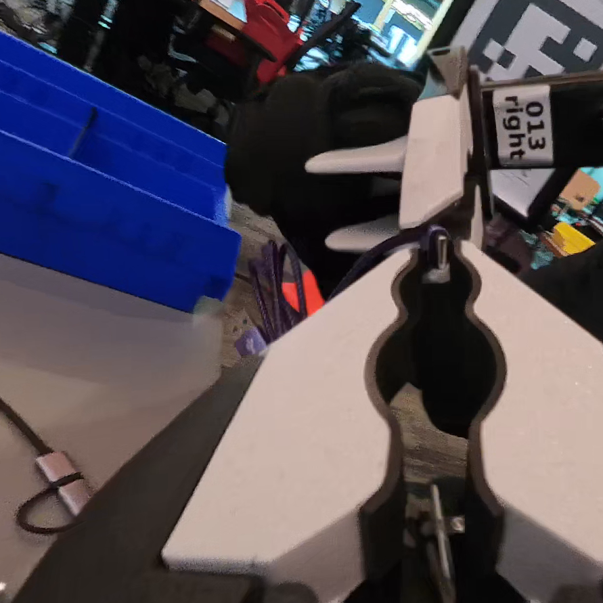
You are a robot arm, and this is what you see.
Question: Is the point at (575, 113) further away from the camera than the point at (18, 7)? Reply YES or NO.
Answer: NO

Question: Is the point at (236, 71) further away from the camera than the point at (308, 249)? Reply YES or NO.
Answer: YES

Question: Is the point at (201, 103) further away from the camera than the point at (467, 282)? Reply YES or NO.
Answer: YES

